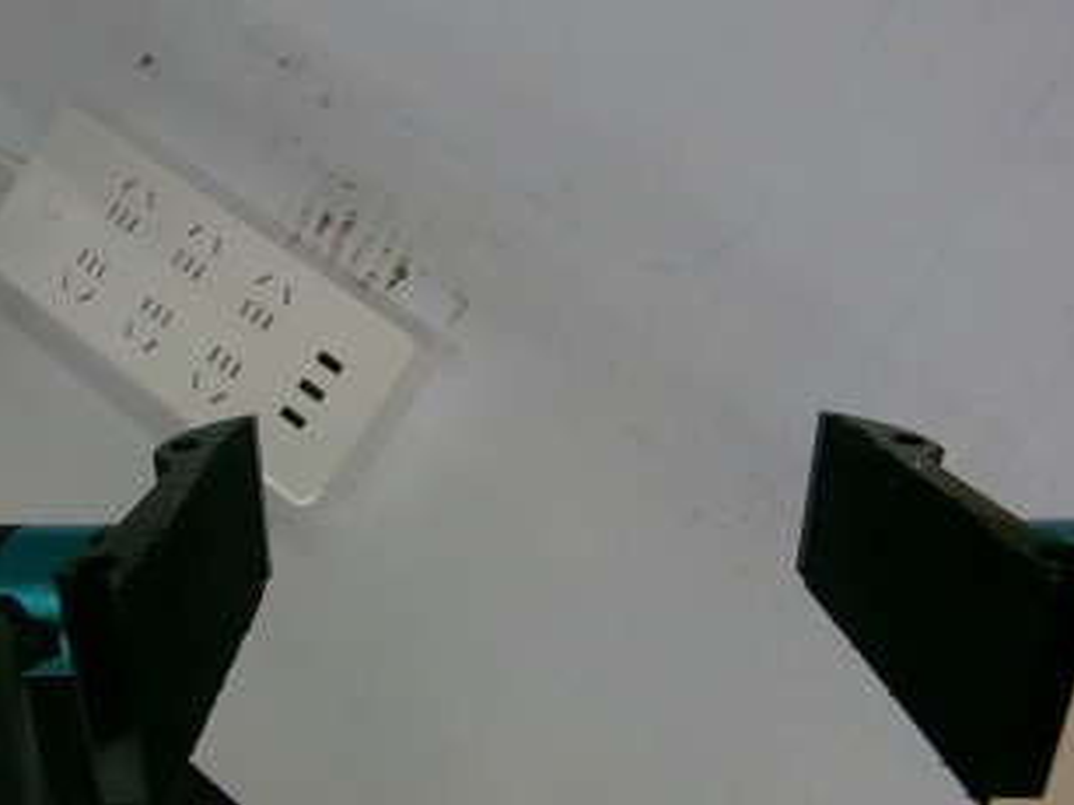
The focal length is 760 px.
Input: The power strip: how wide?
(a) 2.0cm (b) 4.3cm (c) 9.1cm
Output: (c) 9.1cm
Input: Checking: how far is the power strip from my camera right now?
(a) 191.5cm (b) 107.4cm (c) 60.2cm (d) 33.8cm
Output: (d) 33.8cm
